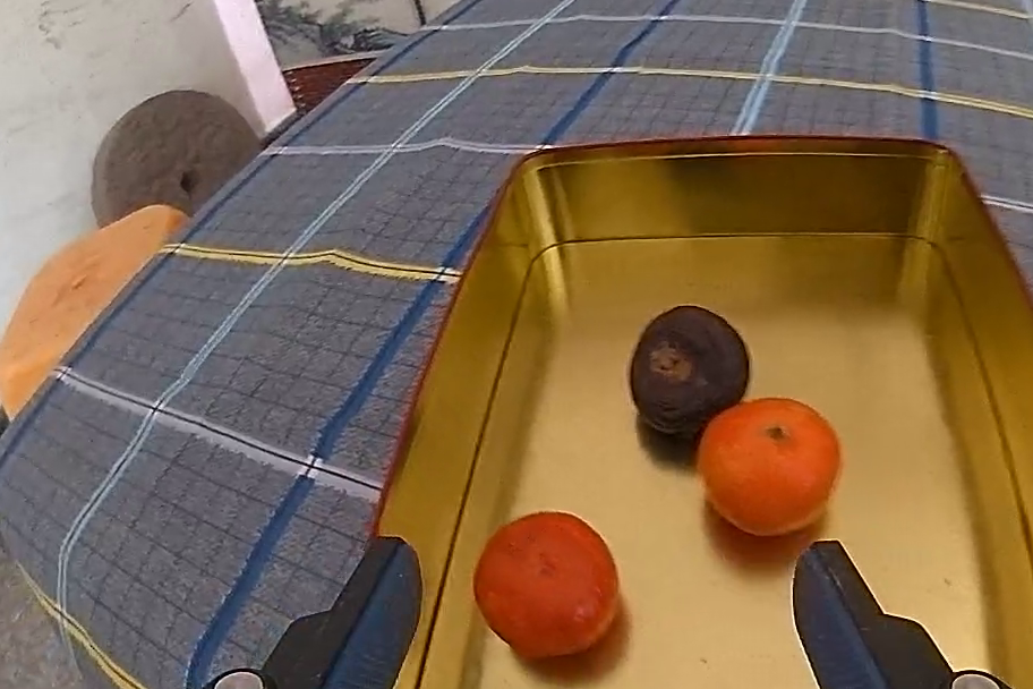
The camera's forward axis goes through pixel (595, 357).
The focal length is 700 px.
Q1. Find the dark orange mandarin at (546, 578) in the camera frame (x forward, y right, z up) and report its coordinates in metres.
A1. 0.165, -0.014, -0.052

